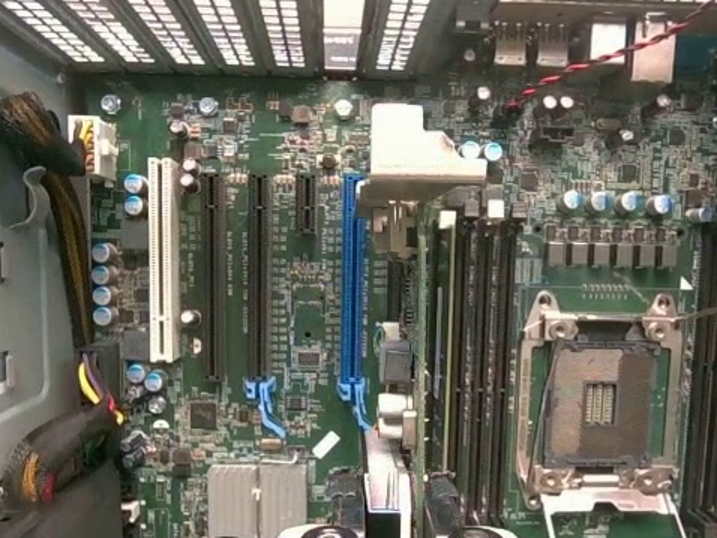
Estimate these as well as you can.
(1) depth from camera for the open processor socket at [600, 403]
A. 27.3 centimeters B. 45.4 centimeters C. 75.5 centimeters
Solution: A
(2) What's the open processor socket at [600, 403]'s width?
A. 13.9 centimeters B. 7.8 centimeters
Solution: B
